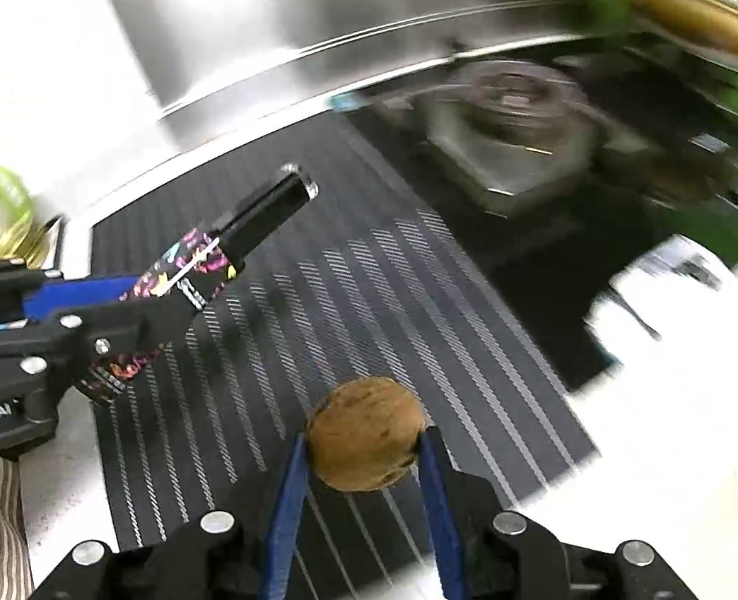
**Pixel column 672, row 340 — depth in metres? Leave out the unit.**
0.247

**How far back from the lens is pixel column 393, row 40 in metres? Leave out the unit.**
0.475

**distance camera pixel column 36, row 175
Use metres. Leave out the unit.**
0.392

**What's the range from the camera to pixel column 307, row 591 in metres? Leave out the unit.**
0.196

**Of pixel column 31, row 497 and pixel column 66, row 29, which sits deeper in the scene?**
pixel column 66, row 29

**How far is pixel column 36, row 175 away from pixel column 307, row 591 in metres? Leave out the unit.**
0.516

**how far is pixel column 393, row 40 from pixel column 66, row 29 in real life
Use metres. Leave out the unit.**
0.379

